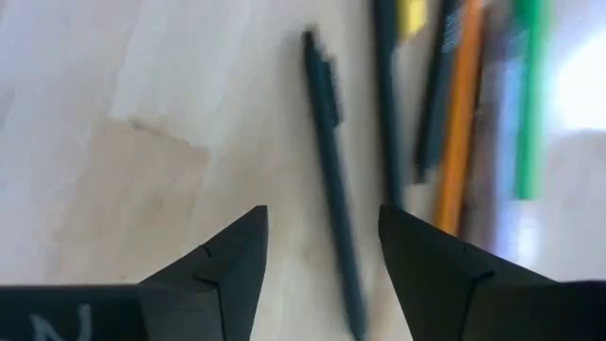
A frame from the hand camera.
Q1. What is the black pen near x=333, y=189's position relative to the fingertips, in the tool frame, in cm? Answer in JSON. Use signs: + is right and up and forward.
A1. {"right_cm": 0.3, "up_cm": 0.2, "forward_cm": 2.5}

